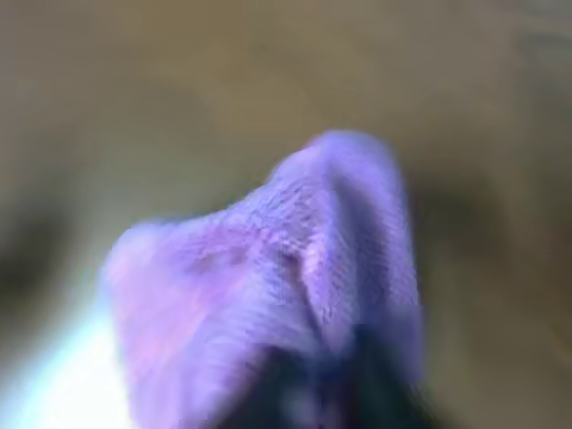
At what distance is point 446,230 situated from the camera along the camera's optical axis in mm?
318

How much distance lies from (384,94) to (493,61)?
11.5 centimetres

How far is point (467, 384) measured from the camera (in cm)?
29.1

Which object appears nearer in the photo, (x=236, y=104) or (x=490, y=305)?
(x=490, y=305)

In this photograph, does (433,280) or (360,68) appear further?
(360,68)

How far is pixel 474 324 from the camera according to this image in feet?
0.984

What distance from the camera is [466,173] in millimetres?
328

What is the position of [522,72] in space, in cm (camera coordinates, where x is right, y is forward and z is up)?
(22.6, 34.8, 13.6)

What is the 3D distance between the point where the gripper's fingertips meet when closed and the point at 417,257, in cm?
24.2

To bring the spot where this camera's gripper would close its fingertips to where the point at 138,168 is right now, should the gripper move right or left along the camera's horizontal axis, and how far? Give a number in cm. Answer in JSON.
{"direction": "left", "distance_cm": 13.3}

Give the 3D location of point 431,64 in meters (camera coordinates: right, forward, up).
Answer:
(0.138, 0.354, 0.142)

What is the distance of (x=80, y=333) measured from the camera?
1.031 feet

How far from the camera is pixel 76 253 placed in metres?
0.329

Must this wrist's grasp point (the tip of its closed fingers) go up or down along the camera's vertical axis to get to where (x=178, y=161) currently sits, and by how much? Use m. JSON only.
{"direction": "up", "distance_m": 0.080}

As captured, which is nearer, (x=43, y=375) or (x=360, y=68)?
(x=43, y=375)

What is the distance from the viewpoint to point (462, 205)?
12.68 inches

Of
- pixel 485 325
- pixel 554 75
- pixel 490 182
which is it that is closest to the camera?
pixel 485 325

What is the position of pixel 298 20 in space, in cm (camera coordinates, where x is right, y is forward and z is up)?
(1.3, 37.0, 18.6)

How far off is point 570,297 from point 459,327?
9.9cm

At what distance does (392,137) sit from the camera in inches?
13.34

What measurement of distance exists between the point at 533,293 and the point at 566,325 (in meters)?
0.036

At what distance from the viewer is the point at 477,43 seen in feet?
1.172

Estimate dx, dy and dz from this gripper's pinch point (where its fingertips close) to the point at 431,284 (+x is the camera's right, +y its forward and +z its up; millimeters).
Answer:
(112, 214, -23)

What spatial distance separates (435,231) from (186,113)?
0.241 metres

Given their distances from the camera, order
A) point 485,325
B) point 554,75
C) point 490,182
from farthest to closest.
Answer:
1. point 554,75
2. point 490,182
3. point 485,325

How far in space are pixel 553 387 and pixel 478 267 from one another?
0.355ft

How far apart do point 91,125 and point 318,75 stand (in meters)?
0.207
